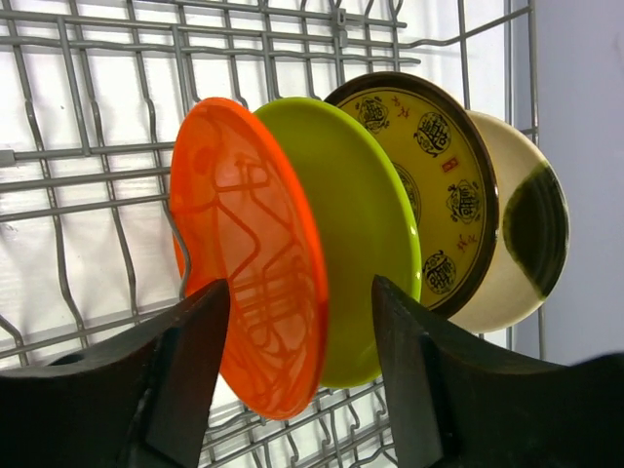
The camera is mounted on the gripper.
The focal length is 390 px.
Which vertical edge of the picture, left or right, is nearest to the plain beige plate at x=525, y=268?
right
Sweeping your eyes across from the right edge, would the dish rack at x=102, y=77 be seen before or after the midpoint?
after
Sharing only one half of the picture, left or right, which half would mostly show the plain beige plate at x=525, y=268?
right
